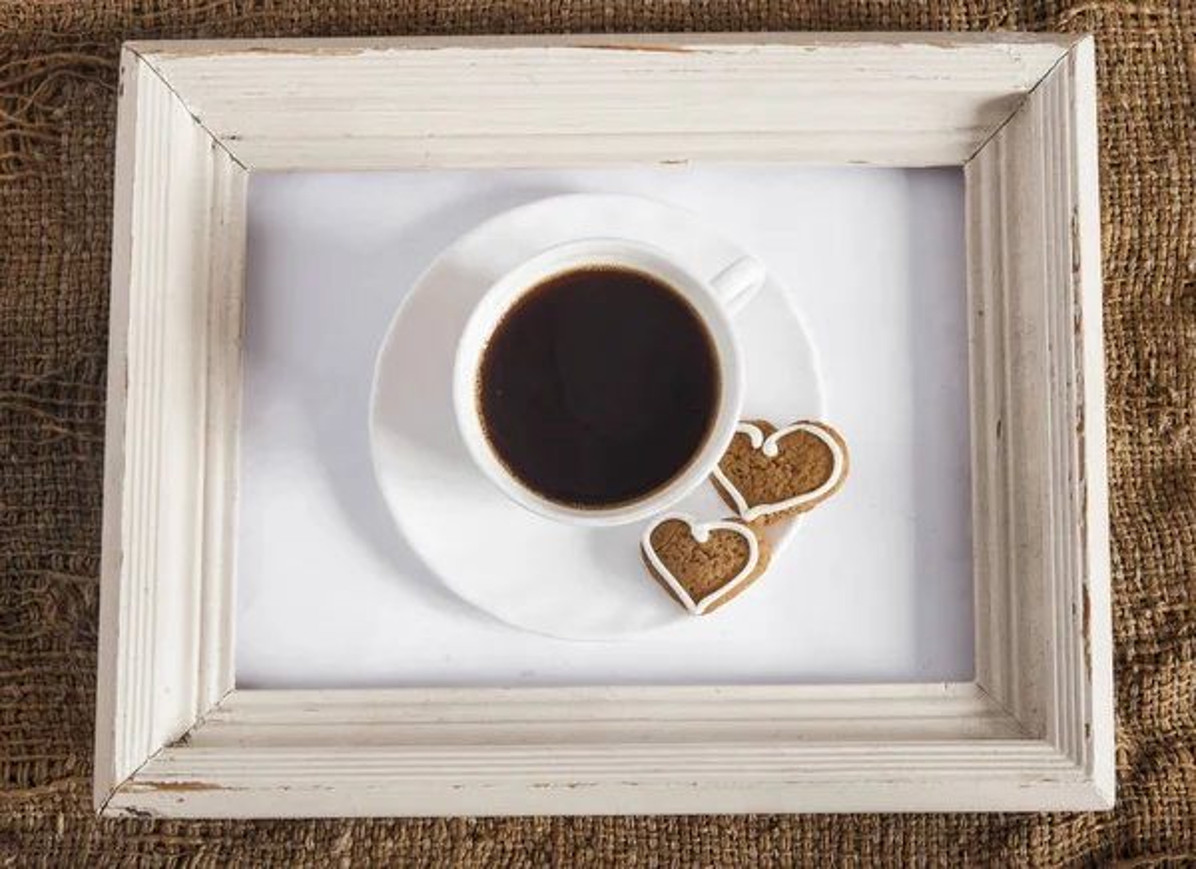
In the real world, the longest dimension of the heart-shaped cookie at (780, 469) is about 4.4 cm.
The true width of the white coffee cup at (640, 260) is 8.7 cm.
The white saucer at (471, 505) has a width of 14.6 cm.
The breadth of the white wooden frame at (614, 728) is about 32.2 cm.
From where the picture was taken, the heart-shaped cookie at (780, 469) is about 54.9 cm away.
